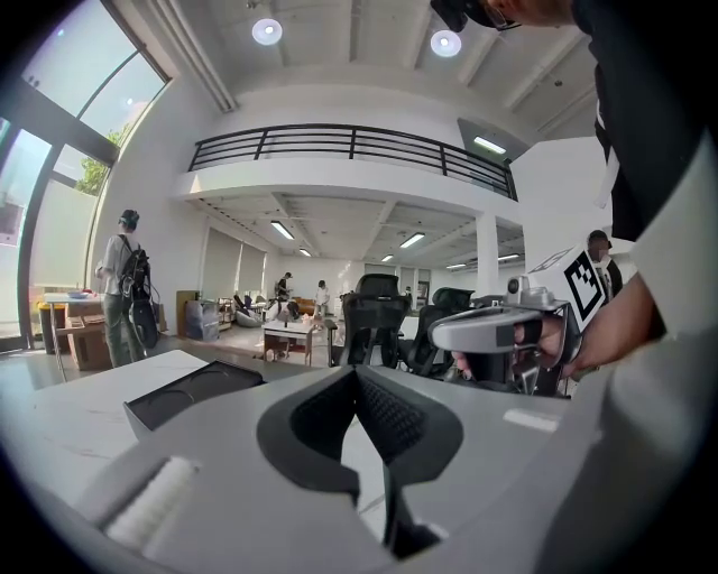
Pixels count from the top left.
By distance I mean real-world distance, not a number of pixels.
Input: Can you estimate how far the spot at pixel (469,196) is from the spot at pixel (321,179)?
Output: Around 2.19 m
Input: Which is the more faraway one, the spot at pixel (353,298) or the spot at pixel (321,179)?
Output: The spot at pixel (321,179)
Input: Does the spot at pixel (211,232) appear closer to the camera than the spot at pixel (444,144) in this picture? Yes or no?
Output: No
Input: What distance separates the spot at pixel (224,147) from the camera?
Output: Around 2.11 m
